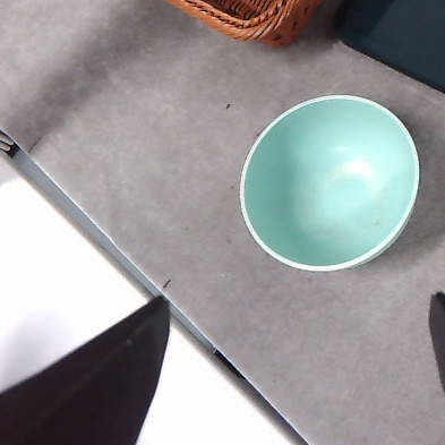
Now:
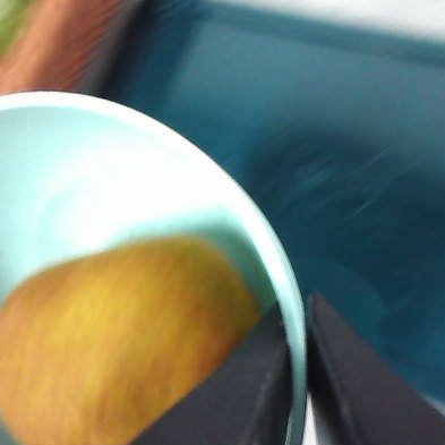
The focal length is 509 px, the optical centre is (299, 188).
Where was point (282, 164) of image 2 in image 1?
out of view
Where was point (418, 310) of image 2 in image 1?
out of view
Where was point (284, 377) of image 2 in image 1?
on the gripper
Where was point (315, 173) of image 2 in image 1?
out of view
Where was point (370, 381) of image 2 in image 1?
on the gripper
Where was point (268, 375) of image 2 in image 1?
on the gripper
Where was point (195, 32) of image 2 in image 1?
out of view
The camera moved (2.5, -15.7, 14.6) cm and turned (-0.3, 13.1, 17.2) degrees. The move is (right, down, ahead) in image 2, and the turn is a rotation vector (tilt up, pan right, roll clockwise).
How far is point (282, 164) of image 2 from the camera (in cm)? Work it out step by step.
Same point in image 1: out of view, so can't triangulate
Depth by eye ≈ 25.6 cm
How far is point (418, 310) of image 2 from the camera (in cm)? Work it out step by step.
Same point in image 1: out of view, so can't triangulate
Depth by eye ≈ 22.5 cm
